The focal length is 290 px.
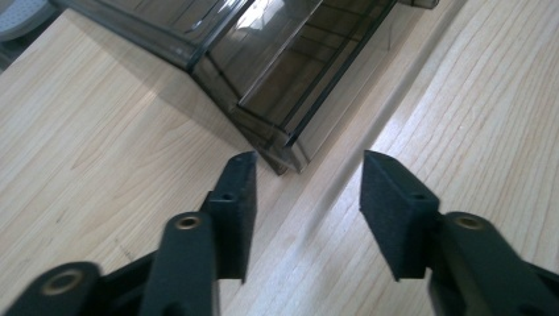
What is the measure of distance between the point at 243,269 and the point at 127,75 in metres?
0.237

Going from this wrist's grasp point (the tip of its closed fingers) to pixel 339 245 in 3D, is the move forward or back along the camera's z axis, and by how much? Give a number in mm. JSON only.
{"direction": "forward", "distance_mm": 41}

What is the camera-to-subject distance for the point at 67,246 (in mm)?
200

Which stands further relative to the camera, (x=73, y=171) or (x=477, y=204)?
(x=73, y=171)

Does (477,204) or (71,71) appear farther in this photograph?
(71,71)

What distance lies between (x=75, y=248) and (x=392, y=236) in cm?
21.5

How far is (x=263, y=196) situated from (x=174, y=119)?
97 mm

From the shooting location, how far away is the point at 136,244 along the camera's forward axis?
0.613ft

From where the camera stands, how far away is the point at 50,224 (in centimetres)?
21.2

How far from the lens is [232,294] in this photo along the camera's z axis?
16.0 centimetres

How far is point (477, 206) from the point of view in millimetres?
145

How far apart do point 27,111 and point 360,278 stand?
1.068ft

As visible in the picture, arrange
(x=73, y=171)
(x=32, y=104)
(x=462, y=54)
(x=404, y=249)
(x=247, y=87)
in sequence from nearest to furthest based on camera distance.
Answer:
(x=404, y=249) < (x=247, y=87) < (x=462, y=54) < (x=73, y=171) < (x=32, y=104)

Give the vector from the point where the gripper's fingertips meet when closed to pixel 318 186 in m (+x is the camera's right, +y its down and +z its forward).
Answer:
(0.013, 0.009, 0.056)

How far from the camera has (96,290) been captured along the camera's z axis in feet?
0.179

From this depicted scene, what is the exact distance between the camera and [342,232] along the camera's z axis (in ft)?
0.514

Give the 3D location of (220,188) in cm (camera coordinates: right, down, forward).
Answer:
(-1.6, 0.8, 7.8)

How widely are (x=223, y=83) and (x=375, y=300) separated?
12.5cm

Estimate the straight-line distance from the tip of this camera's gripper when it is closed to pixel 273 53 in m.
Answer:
0.051

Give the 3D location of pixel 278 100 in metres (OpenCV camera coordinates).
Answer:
(-0.001, -0.039, 0.195)

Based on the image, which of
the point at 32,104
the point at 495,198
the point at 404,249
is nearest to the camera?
the point at 404,249

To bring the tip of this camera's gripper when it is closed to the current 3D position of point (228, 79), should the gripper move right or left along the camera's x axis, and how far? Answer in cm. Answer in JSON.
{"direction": "left", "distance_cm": 2.8}

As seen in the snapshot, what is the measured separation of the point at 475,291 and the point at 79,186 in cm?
25.2

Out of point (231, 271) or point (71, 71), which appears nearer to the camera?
point (231, 271)

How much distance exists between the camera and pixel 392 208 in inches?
3.15

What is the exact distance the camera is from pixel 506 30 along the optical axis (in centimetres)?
17.5

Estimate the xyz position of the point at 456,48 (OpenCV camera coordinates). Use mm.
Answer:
(112, -70, 179)
